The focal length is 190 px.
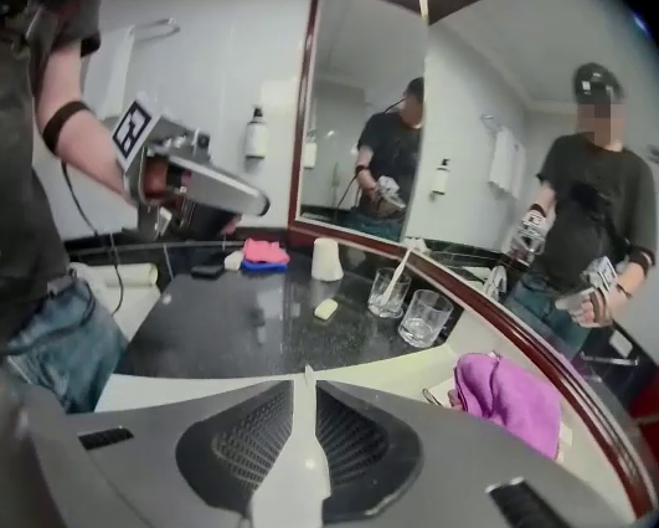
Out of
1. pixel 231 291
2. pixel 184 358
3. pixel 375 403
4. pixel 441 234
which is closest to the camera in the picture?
pixel 375 403

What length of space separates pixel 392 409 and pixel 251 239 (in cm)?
67.5

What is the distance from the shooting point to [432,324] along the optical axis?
0.315m

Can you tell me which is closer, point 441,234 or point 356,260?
point 356,260

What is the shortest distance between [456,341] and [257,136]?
0.710 metres

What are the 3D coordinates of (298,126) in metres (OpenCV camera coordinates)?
(-0.091, -0.457, 0.545)

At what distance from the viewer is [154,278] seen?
1.754ft

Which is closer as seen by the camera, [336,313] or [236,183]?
[236,183]

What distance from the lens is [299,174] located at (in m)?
0.598

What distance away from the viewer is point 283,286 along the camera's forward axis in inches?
18.35

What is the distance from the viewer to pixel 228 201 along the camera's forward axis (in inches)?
6.10

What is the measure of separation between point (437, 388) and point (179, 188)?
369 mm

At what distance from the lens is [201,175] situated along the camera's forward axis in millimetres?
139

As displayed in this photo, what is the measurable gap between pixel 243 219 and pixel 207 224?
0.462 metres

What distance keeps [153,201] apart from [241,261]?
0.393 m

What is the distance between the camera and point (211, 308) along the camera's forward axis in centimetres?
33.4

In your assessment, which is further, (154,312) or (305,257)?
(305,257)

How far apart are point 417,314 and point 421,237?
27.24 inches

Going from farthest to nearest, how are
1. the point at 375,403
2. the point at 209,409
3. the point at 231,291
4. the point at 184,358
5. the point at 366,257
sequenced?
the point at 366,257
the point at 231,291
the point at 184,358
the point at 375,403
the point at 209,409

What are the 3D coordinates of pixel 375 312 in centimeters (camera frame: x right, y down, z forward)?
(10.7, 10.9, 41.6)

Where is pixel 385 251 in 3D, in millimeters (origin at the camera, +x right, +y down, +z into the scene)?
(158, -36, 524)

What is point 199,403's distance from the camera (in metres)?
0.053

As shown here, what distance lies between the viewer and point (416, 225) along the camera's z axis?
2.857 feet
